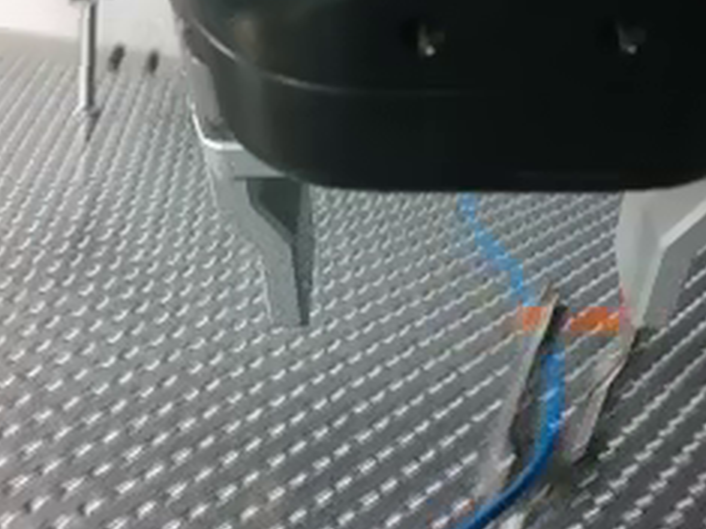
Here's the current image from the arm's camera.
[request] the depth at point 97,247? Answer in inches. Just the number.
[reply] 20.7
[request] What's the z-distance of the clip-topped post near 85,22 from the camera? Answer in inches. Just the number.
[reply] 25.2
[request] How far does the camera sit from point 368,232? Answer in inches. Just the number.
[reply] 23.4
[request] Which lies at the greater depth: point 124,28 or point 452,332?
[reply] point 124,28
[request] What's the length of the vector from the clip-topped post near 85,22 to point 422,404? Answer in inches. Just the number.
[reply] 14.7
[request] What's the depth of point 398,446 in this frame? Answer in inches. Just the number.
[reply] 16.7
[request] Could you estimate how far point 422,404 is from the camera? Answer in inches. Just the number.
[reply] 17.7
[request] What's the range from the camera to point 25,118? Answer in inches. Just the number.
[reply] 26.1
